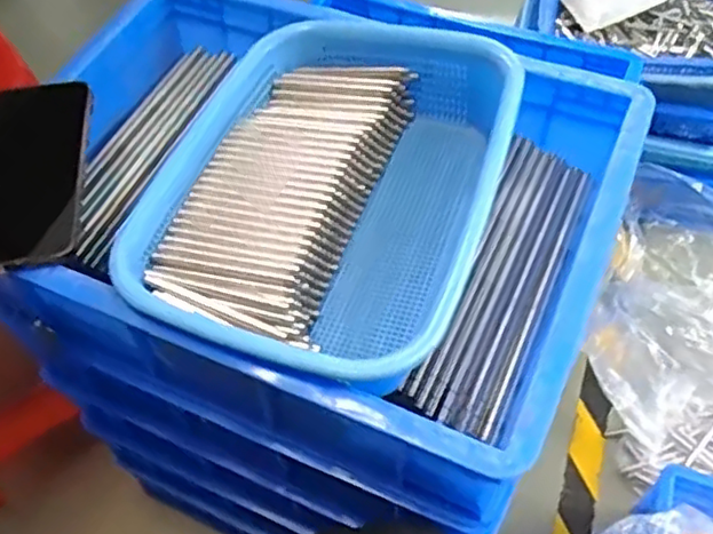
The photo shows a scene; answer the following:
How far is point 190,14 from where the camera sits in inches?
24.42

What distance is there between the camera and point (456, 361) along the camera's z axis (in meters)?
0.45

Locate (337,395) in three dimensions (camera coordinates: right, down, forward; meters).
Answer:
(-0.011, 0.069, 0.380)

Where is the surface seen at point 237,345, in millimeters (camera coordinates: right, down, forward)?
(-66, 44, 391)

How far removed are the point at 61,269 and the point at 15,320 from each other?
0.10 meters

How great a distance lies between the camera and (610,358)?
902mm

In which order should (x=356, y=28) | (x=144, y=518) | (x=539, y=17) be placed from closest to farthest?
(x=356, y=28) → (x=144, y=518) → (x=539, y=17)

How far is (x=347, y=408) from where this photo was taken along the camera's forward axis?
37.9 cm

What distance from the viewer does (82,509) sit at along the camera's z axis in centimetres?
85.0

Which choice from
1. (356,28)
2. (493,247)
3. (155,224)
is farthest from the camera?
(356,28)

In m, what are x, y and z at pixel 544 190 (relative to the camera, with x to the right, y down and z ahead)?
(0.136, -0.056, 0.532)

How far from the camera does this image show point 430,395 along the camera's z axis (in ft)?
1.44

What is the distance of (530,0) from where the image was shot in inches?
38.87

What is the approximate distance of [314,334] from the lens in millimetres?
464

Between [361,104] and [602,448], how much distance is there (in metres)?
0.57

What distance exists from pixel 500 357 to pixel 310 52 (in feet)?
0.89

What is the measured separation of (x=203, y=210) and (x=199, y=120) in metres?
0.07

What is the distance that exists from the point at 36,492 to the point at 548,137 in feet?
2.38

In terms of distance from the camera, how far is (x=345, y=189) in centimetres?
50.4

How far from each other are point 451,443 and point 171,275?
19.9 cm

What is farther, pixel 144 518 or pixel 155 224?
pixel 144 518

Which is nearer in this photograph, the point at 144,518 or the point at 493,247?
the point at 493,247

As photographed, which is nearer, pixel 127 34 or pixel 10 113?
pixel 10 113
